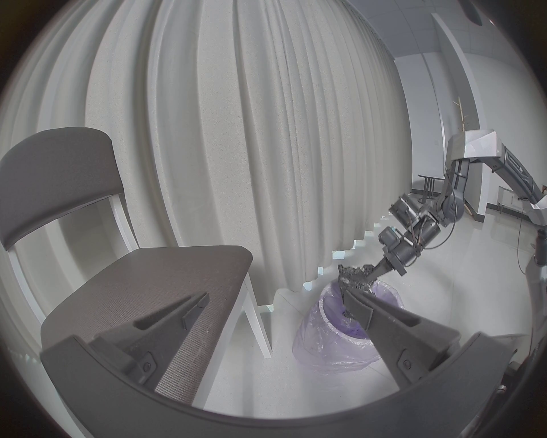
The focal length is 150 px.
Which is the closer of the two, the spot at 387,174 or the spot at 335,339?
the spot at 335,339
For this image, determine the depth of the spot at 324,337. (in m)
0.286 meters
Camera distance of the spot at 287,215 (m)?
0.557 meters
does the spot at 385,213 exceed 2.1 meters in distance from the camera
no
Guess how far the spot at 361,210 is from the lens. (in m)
0.907 meters
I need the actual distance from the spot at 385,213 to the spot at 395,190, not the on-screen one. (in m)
0.301 meters
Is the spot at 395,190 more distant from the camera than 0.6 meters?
yes
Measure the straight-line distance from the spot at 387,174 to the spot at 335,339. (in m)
1.466 meters
